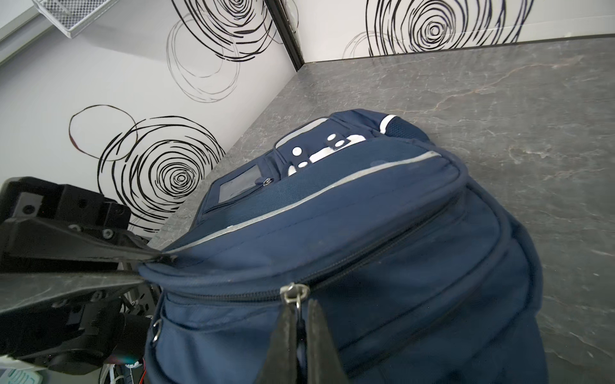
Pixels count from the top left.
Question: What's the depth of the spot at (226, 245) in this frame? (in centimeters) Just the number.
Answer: 15.1

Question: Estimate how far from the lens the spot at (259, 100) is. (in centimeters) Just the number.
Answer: 72.6

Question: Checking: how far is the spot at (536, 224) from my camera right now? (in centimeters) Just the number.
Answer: 23.3

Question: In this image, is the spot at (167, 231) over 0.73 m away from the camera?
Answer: no

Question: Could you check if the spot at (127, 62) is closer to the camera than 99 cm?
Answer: yes

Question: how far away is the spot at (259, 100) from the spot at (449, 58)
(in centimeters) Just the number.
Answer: 53.0

